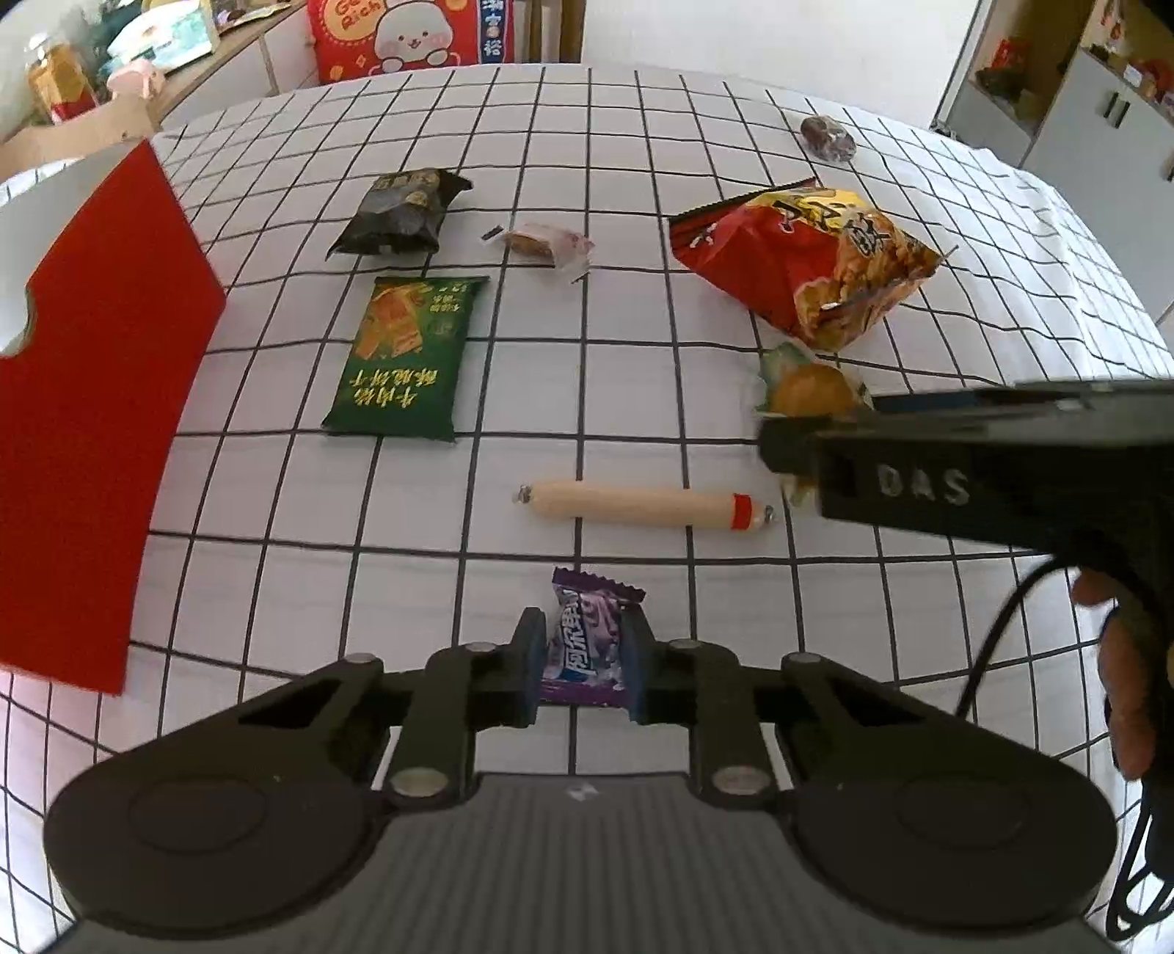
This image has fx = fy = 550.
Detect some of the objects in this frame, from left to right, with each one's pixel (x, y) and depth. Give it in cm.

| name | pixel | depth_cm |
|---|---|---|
| green snack packet | [399, 377] | 19.6 |
| black snack packet | [404, 211] | 22.0 |
| brown wrapped snack | [569, 251] | 22.8 |
| sausage stick | [655, 506] | 18.3 |
| orange wrapped snack | [821, 265] | 18.7 |
| brown wrapped snack | [830, 140] | 29.4 |

